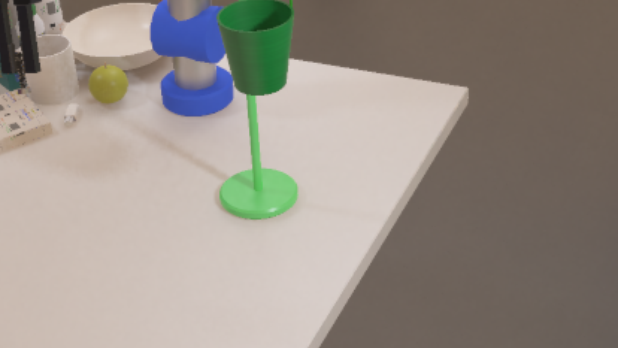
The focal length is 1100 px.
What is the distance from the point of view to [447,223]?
2517 mm

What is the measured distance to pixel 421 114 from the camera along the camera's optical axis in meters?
1.632

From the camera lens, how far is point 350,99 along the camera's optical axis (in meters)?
1.677

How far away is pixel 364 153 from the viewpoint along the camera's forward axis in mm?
1551

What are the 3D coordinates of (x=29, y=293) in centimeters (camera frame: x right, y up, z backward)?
(-34.1, -14.6, -132.1)

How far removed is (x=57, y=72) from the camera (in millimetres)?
1674

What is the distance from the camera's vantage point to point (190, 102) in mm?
1635

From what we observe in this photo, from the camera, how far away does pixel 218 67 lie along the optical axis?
170.4 cm

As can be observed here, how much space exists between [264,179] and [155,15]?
31.7cm

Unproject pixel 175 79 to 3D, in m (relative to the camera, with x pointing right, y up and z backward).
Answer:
(-0.203, 0.143, -1.663)

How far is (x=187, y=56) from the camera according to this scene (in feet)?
5.288
